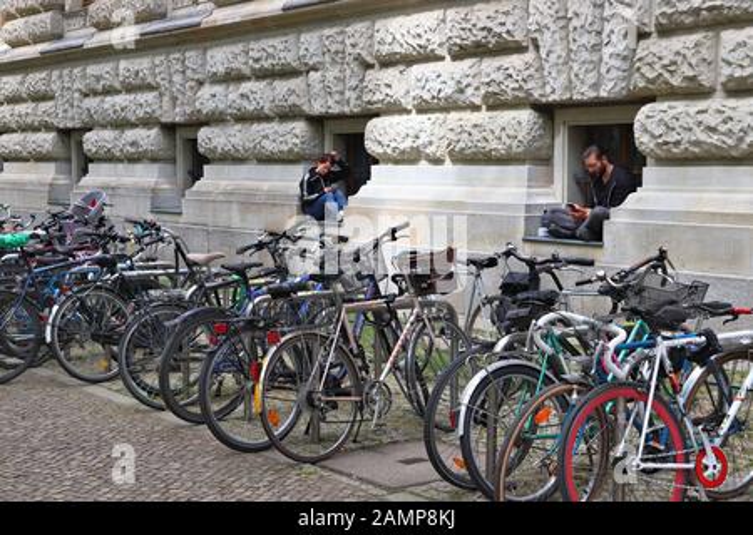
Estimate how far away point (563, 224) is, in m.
10.211
